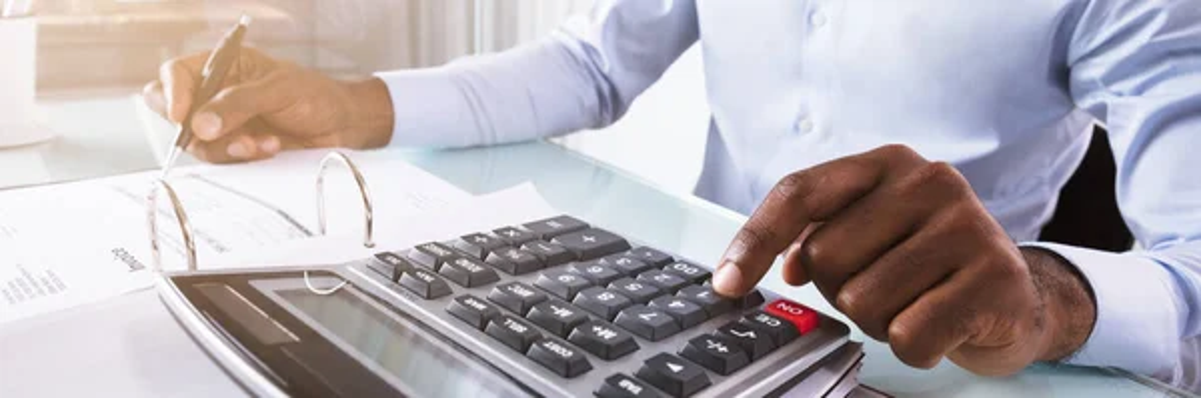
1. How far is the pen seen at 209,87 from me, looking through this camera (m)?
0.862 meters
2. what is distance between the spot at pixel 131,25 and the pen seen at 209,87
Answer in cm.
39.2 centimeters
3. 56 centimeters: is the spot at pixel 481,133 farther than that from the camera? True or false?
true
